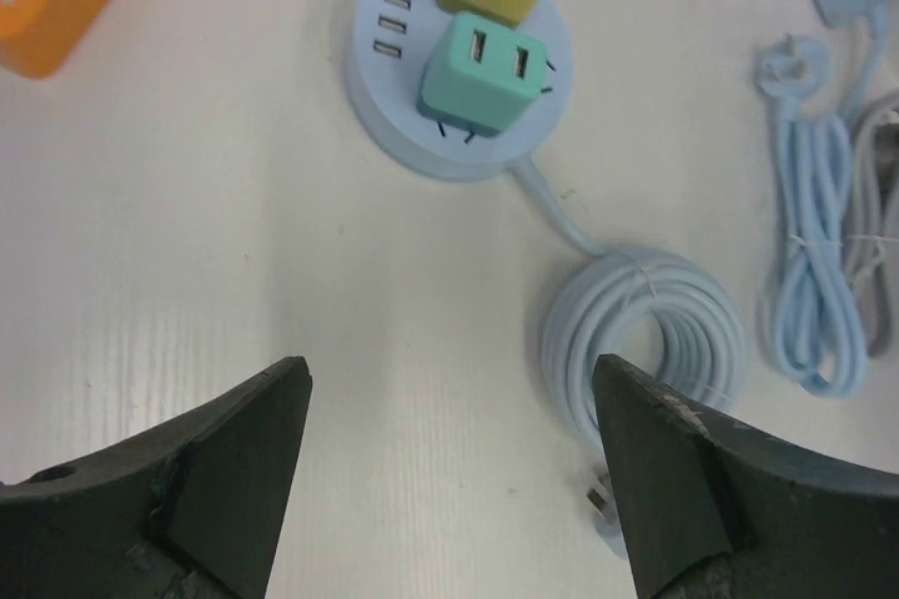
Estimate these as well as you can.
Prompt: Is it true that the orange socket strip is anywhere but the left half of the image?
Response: no

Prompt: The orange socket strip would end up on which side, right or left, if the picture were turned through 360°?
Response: left

